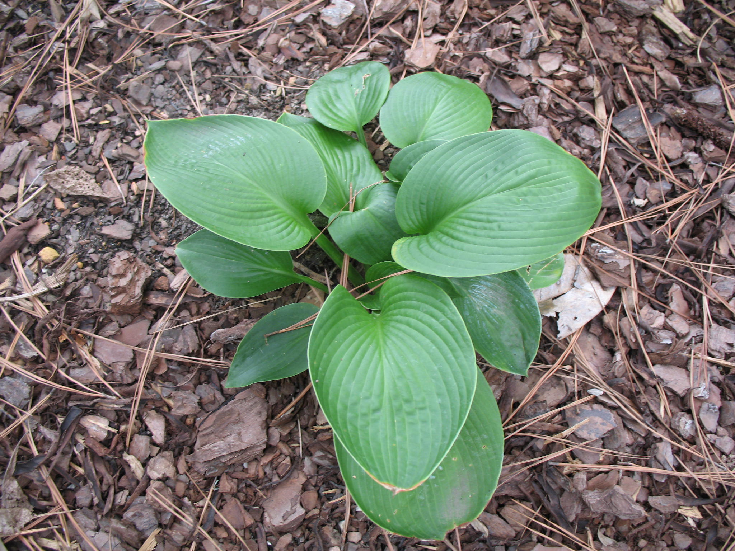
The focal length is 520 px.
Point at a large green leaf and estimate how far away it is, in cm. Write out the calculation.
Pixel: (394, 377)
Opposite edges: (385, 283), (407, 488)
Size in pixels = sqrt((407 - 385)^2 + (488 - 283)^2) = 206 px
Real size: about 16.2 cm
Depth = focal length * real size / size in pixels = 520 * 16.2 / 206 = 40.9 cm
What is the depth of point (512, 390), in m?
0.546
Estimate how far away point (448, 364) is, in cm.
41.0
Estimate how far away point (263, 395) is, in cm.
53.4
